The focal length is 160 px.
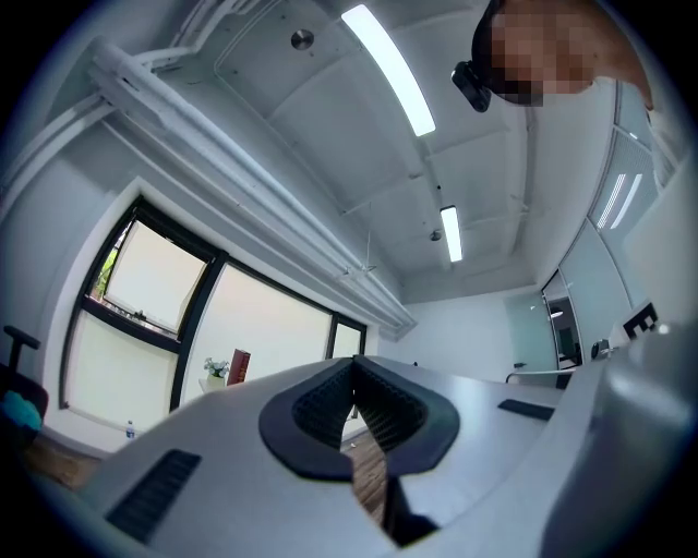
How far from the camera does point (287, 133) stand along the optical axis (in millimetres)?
1532

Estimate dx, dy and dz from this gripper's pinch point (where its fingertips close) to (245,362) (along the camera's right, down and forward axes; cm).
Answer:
(-67.0, 48.1, 76.5)

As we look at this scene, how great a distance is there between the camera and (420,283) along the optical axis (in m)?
3.856

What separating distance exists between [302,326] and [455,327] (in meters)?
2.932

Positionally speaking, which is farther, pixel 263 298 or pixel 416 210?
pixel 416 210

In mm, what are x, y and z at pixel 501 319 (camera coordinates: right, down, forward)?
(2922, 812, 2493)

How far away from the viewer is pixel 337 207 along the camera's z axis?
228.1cm

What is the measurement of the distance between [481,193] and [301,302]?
10.048 feet

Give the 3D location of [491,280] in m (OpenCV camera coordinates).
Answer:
(3.026, 0.052, 2.917)

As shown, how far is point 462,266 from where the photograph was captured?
3420 millimetres

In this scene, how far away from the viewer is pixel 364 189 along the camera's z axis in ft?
7.127

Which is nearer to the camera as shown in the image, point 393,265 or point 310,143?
point 310,143

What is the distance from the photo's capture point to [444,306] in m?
3.284

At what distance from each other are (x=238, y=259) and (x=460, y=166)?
2.890 m

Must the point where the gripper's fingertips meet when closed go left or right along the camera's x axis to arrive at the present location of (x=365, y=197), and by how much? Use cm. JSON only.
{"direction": "right", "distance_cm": 21.2}

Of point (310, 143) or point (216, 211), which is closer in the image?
point (216, 211)

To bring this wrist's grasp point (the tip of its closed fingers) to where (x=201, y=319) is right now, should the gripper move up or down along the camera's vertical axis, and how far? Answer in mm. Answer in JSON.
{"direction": "down", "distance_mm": 288}

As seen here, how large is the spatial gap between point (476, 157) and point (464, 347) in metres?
3.188

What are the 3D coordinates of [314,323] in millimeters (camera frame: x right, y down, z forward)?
(-483, 606, 2145)

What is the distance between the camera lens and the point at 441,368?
273.1 centimetres

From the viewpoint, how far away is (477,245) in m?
2.889

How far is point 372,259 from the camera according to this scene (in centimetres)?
292.4

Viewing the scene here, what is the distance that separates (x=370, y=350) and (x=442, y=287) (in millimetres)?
2197

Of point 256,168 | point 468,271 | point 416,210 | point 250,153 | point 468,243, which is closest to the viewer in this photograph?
point 256,168

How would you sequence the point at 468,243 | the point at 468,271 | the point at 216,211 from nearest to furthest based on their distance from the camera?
the point at 216,211, the point at 468,243, the point at 468,271

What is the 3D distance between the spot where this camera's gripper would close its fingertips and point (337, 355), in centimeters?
250.0

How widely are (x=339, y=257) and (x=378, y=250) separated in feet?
6.326
